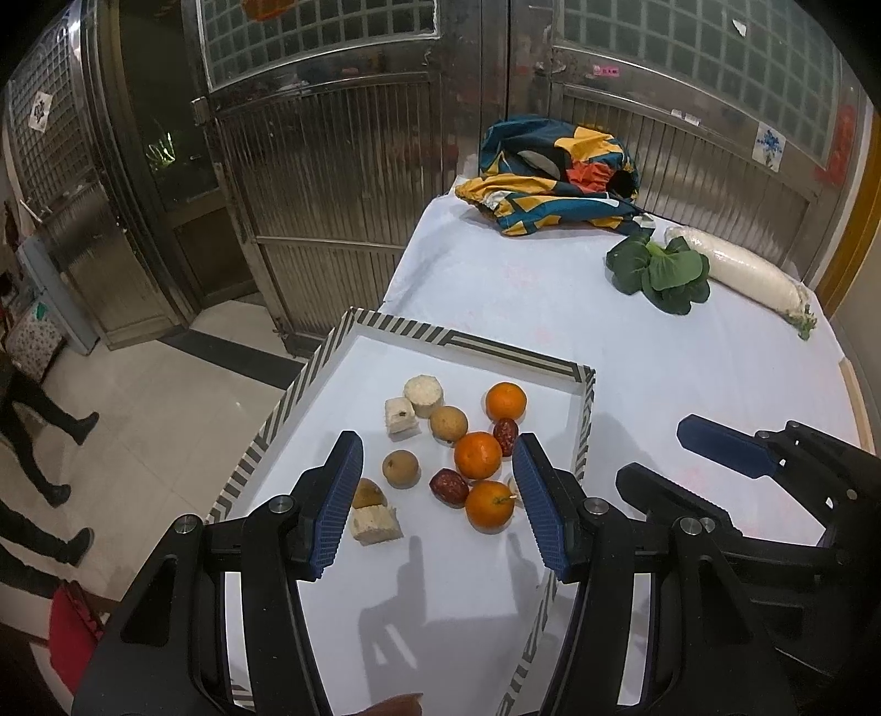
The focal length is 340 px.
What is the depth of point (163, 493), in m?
0.923
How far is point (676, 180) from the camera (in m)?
0.466
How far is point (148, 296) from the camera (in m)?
1.290
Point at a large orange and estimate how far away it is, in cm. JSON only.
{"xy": [490, 500], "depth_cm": 19.7}
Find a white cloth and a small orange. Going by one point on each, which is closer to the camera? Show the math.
White cloth: at (592, 326), depth ≈ 33.2 cm
Small orange: at (478, 451), depth ≈ 22.0 cm
Comparison: 22.0 < 33.2
Closer to the camera: small orange
